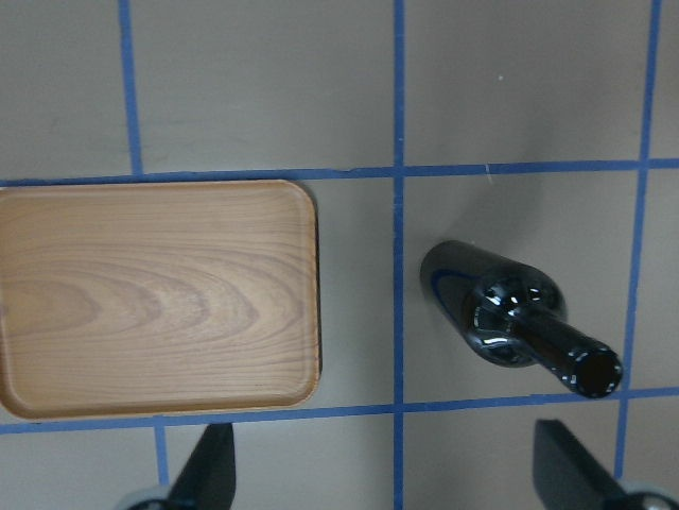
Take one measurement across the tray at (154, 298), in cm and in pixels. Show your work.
Real span ≈ 22.6 cm
Edges: (154, 184), (161, 413)
Span in the image = √((161 − 154)² + (413 − 184)²) = 229 px
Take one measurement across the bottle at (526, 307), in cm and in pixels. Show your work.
Real span ≈ 6.9 cm
Edges: (505, 366), (539, 271)
Span in the image = √((539 − 505)² + (366 − 271)²) = 101 px
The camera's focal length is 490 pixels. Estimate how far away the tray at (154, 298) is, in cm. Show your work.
Distance from the camera = focal length × real span / span in the image = 490 × 22.6 / 229 = 48.4 cm
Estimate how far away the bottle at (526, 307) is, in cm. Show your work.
Distance from the camera = focal length × real span / span in the image = 490 × 6.9 / 101 = 33.5 cm
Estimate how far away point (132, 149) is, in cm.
45.0
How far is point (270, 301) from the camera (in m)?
0.48
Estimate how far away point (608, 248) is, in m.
0.49
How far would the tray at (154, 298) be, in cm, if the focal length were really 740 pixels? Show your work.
Distance from the camera = focal length × real span / span in the image = 740 × 22.6 / 229 = 73.0 cm
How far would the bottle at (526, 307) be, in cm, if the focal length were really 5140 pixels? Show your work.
Distance from the camera = focal length × real span / span in the image = 5140 × 6.9 / 101 = 351.1 cm
